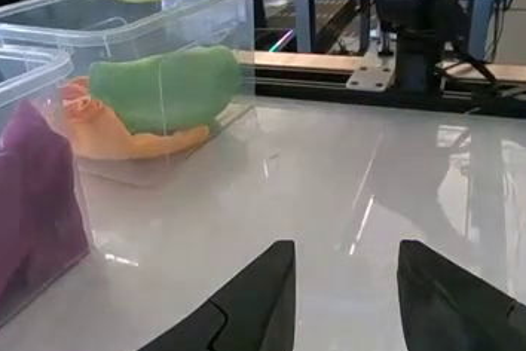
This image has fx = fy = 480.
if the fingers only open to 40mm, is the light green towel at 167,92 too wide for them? yes
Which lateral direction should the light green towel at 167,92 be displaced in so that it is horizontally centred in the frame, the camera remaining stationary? right
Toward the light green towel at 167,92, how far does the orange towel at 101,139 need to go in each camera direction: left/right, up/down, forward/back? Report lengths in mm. 60mm right / 44mm up / 5mm forward
